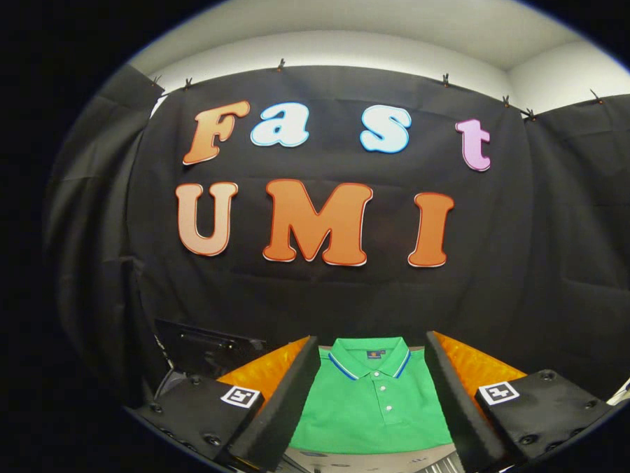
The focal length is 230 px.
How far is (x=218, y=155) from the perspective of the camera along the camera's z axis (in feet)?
2.658

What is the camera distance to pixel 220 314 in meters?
0.862

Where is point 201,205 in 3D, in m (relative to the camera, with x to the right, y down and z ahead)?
(-0.480, -0.141, 0.836)

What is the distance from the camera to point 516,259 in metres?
0.711

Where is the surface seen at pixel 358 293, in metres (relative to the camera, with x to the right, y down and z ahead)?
(0.150, 0.240, 0.787)

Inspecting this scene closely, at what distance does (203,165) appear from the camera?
0.821 m

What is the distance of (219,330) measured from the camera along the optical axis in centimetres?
86.7

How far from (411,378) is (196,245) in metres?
0.900

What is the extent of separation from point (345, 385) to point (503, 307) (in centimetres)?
90.5

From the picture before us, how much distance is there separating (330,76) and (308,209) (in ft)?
2.285

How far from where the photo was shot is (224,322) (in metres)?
0.860

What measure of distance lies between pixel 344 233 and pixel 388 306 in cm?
35.4

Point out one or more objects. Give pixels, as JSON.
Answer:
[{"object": "pale tabletop", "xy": [367, 458]}, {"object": "white wall", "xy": [367, 48]}, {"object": "green polo shirt", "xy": [369, 413]}, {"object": "small square black-and-white marker", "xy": [239, 396]}]

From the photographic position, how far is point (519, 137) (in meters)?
0.682

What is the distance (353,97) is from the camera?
29.17 inches
